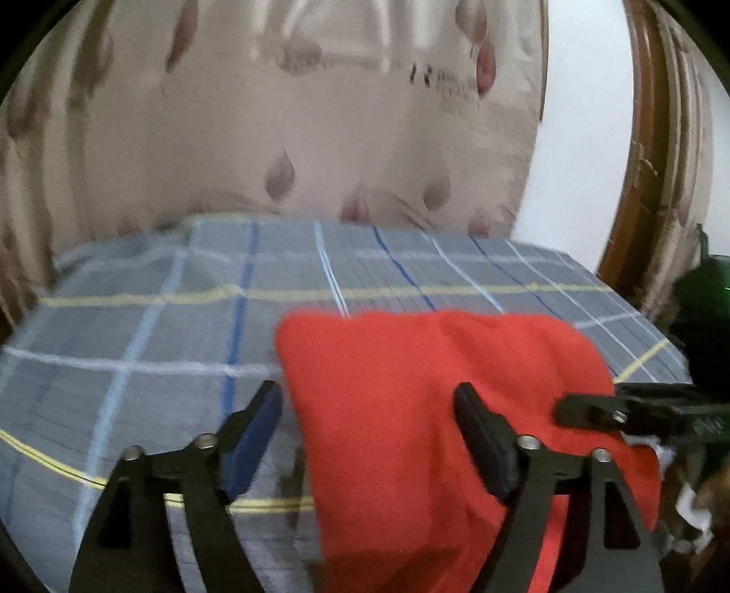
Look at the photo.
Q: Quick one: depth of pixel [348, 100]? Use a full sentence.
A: The estimated depth of pixel [348, 100] from the camera is 0.370 m.
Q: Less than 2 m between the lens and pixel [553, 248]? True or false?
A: true
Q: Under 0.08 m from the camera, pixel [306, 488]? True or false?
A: false
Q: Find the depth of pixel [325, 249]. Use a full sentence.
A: The distance between the camera and pixel [325, 249] comes out to 0.423 m.
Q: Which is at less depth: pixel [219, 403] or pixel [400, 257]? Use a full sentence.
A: Between pixel [219, 403] and pixel [400, 257], the lens is nearest to pixel [219, 403].
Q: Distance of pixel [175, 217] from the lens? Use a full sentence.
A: The range from the camera to pixel [175, 217] is 0.412 m.
